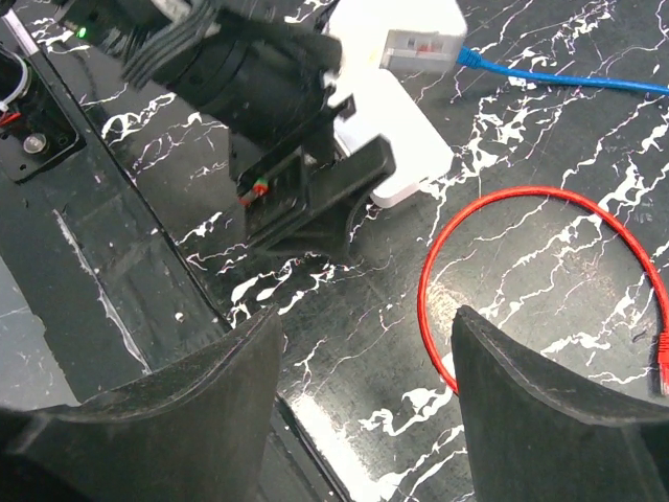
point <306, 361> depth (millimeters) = 338
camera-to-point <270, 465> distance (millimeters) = 322
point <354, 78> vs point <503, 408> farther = point <354, 78>
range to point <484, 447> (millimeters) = 102
